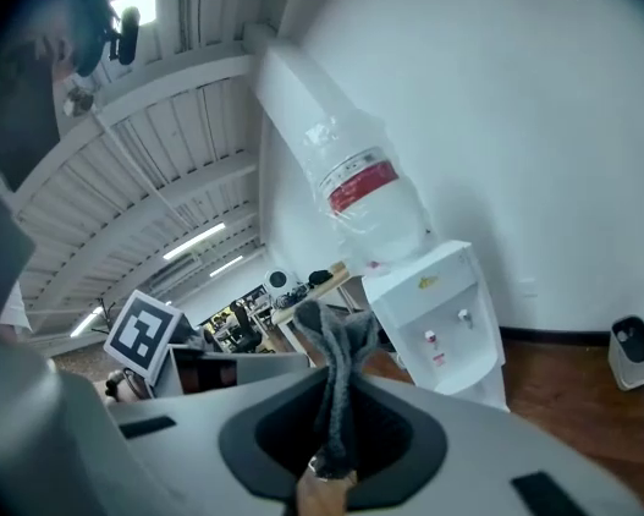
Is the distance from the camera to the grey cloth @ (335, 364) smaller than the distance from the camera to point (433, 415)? nope
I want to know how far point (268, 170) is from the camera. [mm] approximately 2616 millimetres
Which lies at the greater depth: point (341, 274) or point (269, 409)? point (341, 274)
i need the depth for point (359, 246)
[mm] approximately 502 millimetres
